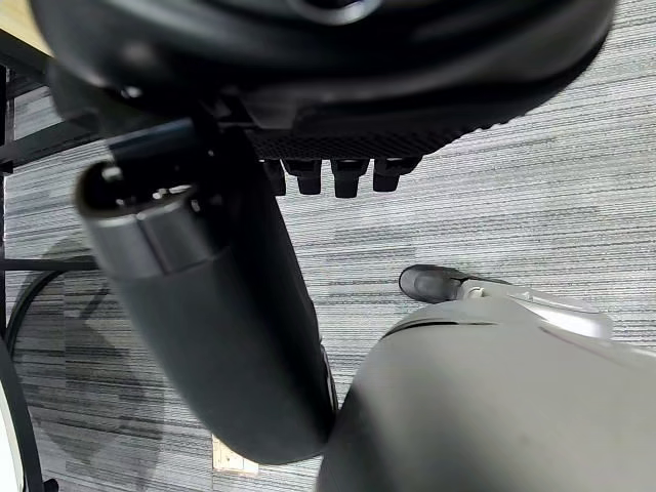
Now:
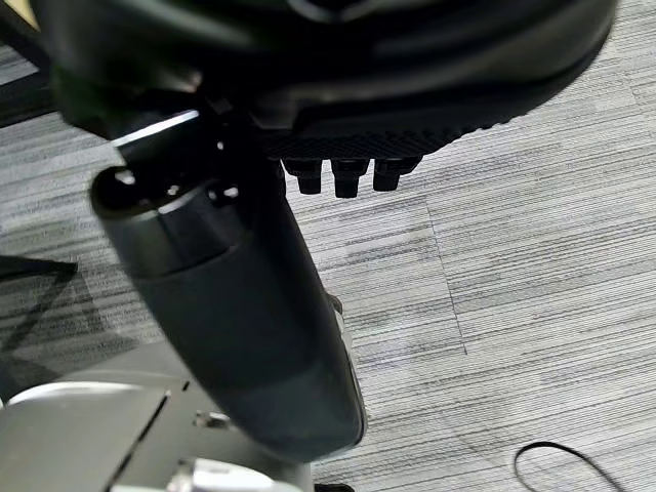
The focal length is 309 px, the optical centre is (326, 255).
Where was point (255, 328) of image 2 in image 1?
on the gripper
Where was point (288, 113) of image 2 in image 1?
on the gripper
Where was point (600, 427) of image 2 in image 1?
out of view
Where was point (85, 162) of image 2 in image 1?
hidden
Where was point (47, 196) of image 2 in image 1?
hidden
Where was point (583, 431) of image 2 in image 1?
out of view
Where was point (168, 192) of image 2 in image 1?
on the gripper
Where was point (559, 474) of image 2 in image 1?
out of view
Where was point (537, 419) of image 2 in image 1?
out of view
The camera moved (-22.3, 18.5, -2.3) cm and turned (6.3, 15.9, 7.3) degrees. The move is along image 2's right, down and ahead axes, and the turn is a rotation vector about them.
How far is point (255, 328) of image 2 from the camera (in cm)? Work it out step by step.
Match in image 1: it moves with the camera, so can't triangulate
Depth by eye ≈ 6.6 cm
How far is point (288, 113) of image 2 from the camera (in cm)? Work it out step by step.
Match in image 1: it moves with the camera, so can't triangulate
Depth by eye ≈ 6.1 cm
